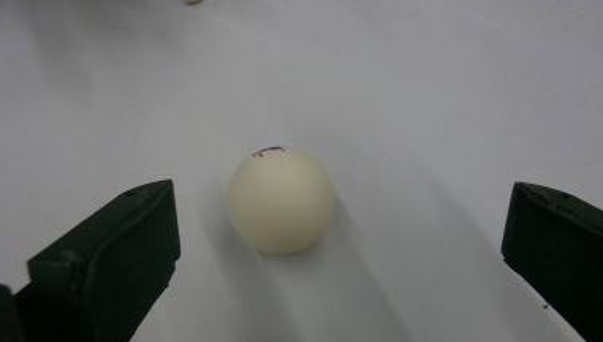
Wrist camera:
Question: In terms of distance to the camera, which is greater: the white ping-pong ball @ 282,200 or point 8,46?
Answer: point 8,46

